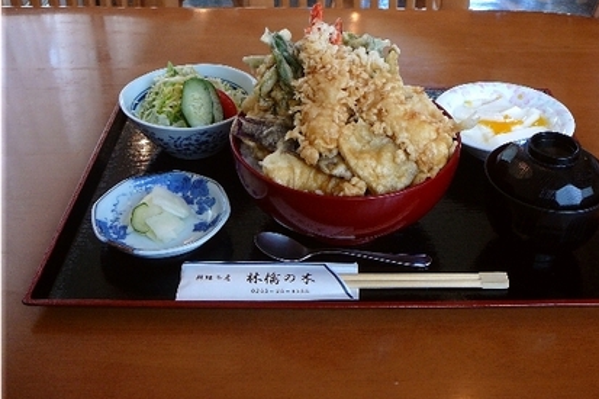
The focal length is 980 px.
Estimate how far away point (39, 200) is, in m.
0.730
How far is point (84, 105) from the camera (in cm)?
85.4
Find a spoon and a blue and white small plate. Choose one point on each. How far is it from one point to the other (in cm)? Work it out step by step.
Spoon: at (305, 253), depth ≈ 67.5 cm
Blue and white small plate: at (134, 193), depth ≈ 71.8 cm
Gap across the image ≈ 13.4 cm
Depth gap = 71.8 − 67.5 = 4.3 cm
Total distance = √(gap across the image² + depth gap²) = √(13.4² + 4.3²) = 14.1 cm
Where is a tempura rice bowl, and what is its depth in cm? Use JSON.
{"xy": [344, 208], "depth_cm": 64.7}
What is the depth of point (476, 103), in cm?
84.2
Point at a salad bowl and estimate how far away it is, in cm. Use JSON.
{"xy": [182, 134], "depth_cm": 75.0}
